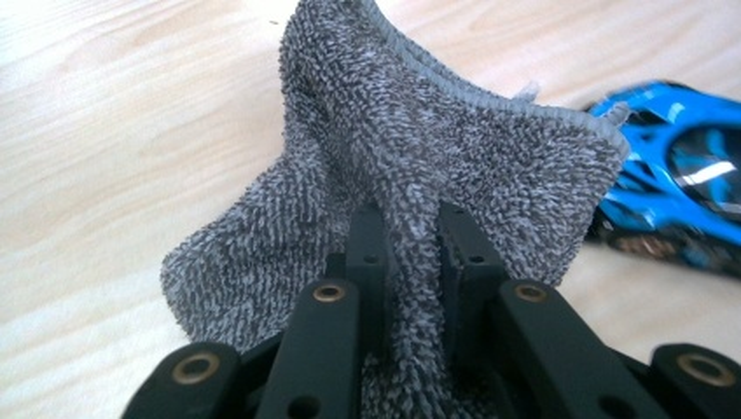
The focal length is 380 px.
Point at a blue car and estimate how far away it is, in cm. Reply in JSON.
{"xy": [668, 213], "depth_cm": 12.9}
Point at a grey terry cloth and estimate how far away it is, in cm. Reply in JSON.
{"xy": [404, 140], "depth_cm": 9.8}
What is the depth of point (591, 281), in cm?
14.5
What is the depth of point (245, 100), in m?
0.172
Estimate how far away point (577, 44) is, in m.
0.185
